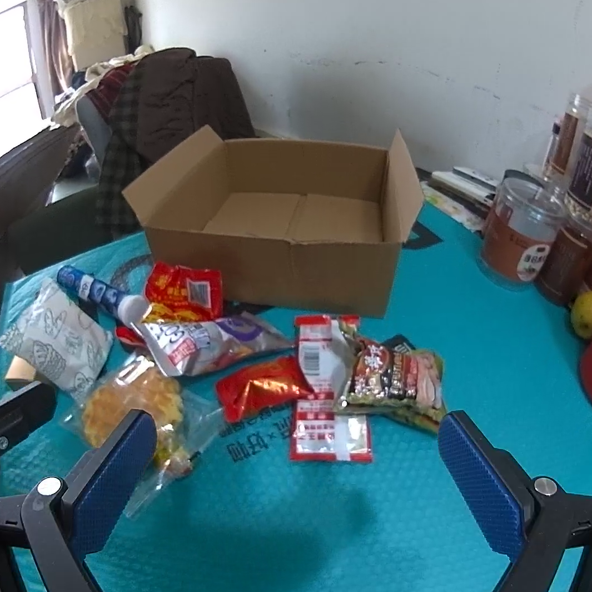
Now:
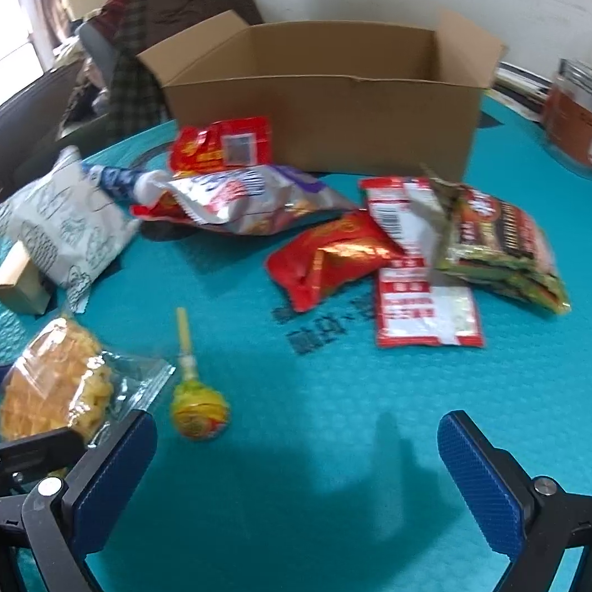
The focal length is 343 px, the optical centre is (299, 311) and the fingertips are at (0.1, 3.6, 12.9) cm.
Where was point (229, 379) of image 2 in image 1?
[183, 474]
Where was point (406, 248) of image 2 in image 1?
[319, 384]
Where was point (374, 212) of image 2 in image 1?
[301, 350]
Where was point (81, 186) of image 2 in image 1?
[71, 310]
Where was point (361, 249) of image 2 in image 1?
[281, 385]
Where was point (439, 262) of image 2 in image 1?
[339, 400]
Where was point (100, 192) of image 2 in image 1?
[86, 312]
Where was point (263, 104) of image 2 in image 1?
[220, 253]
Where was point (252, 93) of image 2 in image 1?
[210, 243]
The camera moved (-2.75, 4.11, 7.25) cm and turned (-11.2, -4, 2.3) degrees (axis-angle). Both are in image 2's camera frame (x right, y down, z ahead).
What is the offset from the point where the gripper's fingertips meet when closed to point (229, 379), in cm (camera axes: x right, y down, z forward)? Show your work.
Same point in image 1: (183, 474)
Lens distortion: too large to triangulate
Depth ≈ 17.2 cm
Right of the camera = (x - centre x) · depth / focal length = (229 - 299) · 17.2 / 343 = -3.5 cm
Down from the camera = (y - centre y) · depth / focal length = (379 - 311) · 17.2 / 343 = 3.4 cm
Offset = (right, down, depth) - fingertips = (-3.5, 3.4, 17.2) - (0.1, 3.6, 12.9) = (-3.6, -0.2, 4.3) cm
Would the fingertips close on that exact spot? no
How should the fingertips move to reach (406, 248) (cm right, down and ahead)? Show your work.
Same point in image 1: (319, 384)
Lens distortion: small
Without the rotation = (319, 384) rotated by (11.2, 4, -2.3) degrees = (344, 315)
Disparity in y = 315 - 248 = 67 px
Pixels from centre = 315 - 311 = 4 px
Depth = (focal length · move down - pixels from centre · move ahead) / disparity = (343 · 4.11 - 4 · 7.25) / 67 = (1409.73 - 29) / 67 = 1380.73 / 67 = 20.6 cm
Right of the camera ≈ 6.8 cm
Down from the camera ≈ -4.0 cm
Offset = (right, down, depth) - fingertips = (6.8, -4.0, 20.6) - (0.1, 3.6, 12.9) = (6.7, -7.6, 7.7) cm
Would the fingertips close on that exact spot? no
